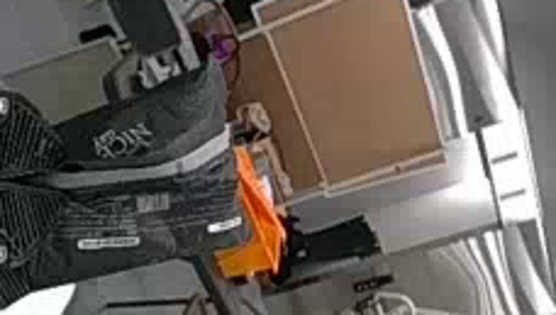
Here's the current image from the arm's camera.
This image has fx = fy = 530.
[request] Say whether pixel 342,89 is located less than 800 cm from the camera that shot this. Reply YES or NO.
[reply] YES
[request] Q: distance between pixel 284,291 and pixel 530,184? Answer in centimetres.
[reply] 241.8 cm
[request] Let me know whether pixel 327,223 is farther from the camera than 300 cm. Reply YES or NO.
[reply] YES
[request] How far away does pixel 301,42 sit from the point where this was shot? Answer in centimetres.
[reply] 346.4 cm
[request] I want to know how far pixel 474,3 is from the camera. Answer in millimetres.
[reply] 4151 mm
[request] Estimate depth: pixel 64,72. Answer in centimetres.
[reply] 186.8 cm
